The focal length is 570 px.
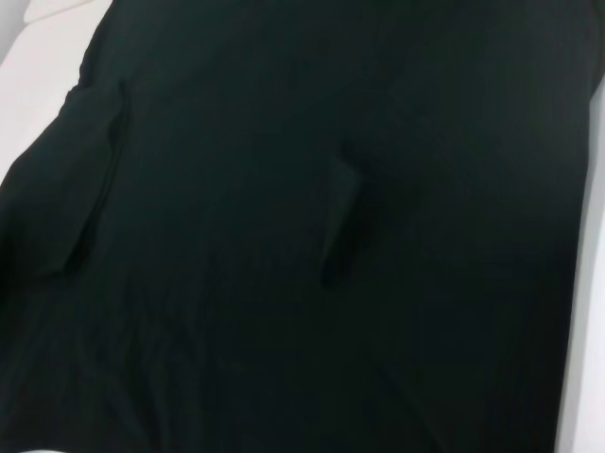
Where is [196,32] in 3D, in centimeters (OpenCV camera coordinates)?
(-9.1, -15.9, 46.7)

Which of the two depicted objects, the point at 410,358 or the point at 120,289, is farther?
the point at 120,289

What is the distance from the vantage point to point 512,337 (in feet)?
0.74

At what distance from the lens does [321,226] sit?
306 mm

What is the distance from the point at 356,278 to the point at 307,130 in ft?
0.35

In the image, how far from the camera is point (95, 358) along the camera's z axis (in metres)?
0.37

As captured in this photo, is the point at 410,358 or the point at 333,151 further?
the point at 333,151

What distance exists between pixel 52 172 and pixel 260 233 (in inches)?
10.80

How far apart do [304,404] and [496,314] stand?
0.317 ft

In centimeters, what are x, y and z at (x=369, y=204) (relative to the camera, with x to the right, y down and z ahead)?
(3.1, -1.2, 29.3)

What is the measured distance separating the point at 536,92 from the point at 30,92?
1.919ft

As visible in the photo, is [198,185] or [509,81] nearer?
[509,81]

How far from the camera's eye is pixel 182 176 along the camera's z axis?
400 mm

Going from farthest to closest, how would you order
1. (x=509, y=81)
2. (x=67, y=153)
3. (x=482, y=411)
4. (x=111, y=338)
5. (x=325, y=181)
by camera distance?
(x=67, y=153)
(x=111, y=338)
(x=325, y=181)
(x=509, y=81)
(x=482, y=411)

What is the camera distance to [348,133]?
32.0 cm

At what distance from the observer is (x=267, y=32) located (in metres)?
0.41

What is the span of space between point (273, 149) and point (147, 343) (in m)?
0.14

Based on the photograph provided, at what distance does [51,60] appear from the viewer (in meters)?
0.66

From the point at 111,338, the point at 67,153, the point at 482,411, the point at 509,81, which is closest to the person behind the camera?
the point at 482,411

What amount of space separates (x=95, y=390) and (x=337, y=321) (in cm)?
17.7

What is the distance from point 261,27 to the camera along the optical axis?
414 mm

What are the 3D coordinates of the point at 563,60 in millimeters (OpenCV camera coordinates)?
(115, -76, 261)

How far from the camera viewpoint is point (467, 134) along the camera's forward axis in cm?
27.5
